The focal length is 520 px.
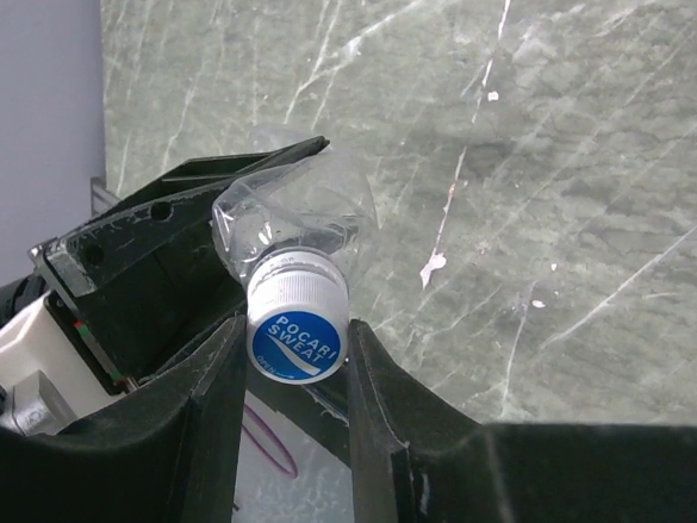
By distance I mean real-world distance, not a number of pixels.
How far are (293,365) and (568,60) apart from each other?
280mm

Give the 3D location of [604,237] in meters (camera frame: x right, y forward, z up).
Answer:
(0.156, 0.324, 0.015)

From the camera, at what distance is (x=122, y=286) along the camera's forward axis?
0.209m

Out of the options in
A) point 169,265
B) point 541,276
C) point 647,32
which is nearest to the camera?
point 169,265

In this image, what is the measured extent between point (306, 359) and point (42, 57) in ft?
2.197

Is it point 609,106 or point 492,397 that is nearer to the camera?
point 609,106

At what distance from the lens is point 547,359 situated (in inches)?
14.47

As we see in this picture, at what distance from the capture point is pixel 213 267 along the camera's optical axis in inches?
10.31

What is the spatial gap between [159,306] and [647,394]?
11.74 inches

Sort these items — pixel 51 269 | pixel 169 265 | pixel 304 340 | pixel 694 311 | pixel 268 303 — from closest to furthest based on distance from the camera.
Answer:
pixel 304 340 → pixel 268 303 → pixel 51 269 → pixel 169 265 → pixel 694 311

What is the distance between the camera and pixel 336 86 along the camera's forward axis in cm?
41.9

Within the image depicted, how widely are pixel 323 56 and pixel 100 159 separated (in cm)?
44.4

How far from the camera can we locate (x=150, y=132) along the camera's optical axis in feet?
1.989

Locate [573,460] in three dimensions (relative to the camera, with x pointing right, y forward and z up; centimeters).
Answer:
(1.4, 3.3, -1.3)

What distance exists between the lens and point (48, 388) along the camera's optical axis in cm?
17.2

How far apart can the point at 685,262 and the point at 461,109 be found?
0.165 m

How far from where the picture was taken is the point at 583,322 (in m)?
0.346

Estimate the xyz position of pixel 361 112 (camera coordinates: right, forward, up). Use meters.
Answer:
(0.010, 0.411, 0.118)

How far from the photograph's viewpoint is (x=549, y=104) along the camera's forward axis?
324mm

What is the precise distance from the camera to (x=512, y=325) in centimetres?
37.7

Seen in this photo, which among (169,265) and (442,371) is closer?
(169,265)

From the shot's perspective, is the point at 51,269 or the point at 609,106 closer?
the point at 51,269

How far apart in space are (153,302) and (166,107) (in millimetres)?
419
